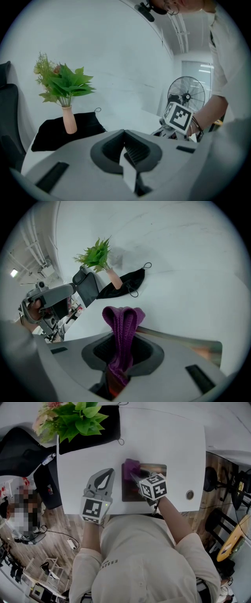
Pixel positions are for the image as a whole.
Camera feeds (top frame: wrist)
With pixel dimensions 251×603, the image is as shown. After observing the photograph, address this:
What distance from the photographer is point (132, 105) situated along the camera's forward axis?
0.621 meters

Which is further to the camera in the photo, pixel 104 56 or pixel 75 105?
pixel 104 56

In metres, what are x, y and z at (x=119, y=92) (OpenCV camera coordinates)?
(-0.048, -0.070, 0.484)

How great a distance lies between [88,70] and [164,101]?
68.74 inches

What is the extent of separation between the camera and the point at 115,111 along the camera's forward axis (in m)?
0.503

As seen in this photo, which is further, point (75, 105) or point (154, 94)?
point (154, 94)

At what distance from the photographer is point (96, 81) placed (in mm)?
352

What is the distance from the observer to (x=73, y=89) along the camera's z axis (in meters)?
0.140

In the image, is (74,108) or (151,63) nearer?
(74,108)

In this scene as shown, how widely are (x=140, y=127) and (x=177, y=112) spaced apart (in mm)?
270

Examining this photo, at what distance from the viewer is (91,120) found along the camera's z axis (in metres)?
0.330

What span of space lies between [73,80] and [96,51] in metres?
0.294

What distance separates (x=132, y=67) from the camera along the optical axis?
51.0 centimetres

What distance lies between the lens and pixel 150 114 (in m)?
0.581

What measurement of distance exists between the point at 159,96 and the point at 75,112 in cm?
129.9

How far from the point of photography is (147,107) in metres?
0.851

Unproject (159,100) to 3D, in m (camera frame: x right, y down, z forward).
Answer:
(0.718, 0.003, 1.141)
